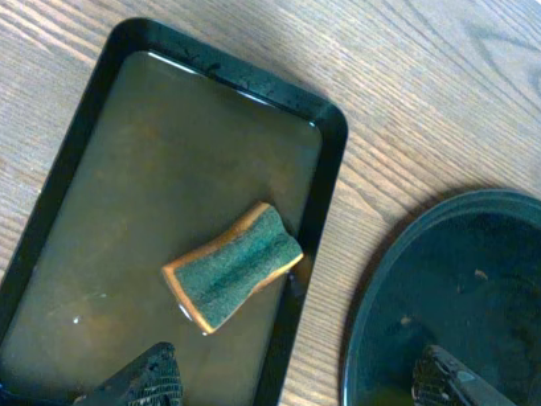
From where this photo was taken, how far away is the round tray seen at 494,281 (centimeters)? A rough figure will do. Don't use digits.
forty-one centimetres
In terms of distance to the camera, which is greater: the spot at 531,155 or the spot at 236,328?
the spot at 531,155
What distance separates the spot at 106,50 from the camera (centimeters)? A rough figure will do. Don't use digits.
thirty-one centimetres
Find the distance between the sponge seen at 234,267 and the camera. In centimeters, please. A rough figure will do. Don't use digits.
thirty-one centimetres
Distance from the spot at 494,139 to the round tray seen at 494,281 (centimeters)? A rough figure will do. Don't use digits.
fifteen centimetres
